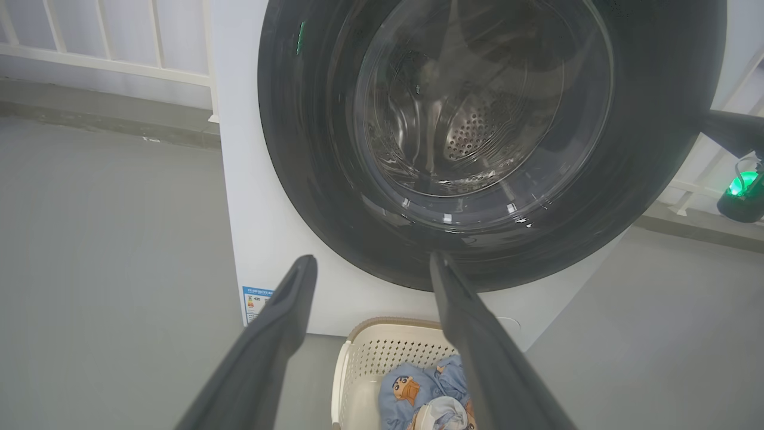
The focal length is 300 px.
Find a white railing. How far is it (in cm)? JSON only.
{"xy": [121, 68], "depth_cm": 110.2}
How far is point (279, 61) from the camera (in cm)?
28.4
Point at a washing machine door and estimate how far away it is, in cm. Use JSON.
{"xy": [310, 178], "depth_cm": 35.5}
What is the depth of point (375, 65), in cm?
32.1
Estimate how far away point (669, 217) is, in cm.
134.7
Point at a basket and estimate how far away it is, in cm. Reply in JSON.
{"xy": [388, 343], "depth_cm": 52.5}
